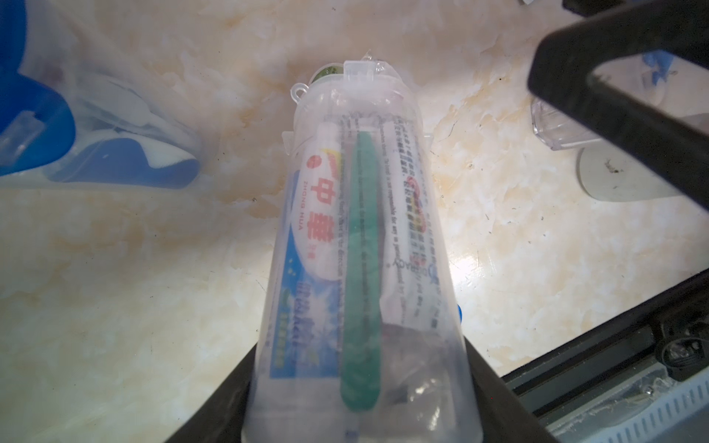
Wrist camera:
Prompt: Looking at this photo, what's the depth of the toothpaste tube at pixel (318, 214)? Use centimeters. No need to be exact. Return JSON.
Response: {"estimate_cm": 9}

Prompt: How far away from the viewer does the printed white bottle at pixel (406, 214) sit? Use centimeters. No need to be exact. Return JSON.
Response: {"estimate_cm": 9}

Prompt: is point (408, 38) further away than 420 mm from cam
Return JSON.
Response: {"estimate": false}

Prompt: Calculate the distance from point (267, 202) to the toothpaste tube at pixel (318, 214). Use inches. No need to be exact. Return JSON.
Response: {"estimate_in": 5}

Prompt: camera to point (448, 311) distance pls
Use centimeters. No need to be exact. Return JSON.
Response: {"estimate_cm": 8}

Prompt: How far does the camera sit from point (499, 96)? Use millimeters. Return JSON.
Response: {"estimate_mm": 238}

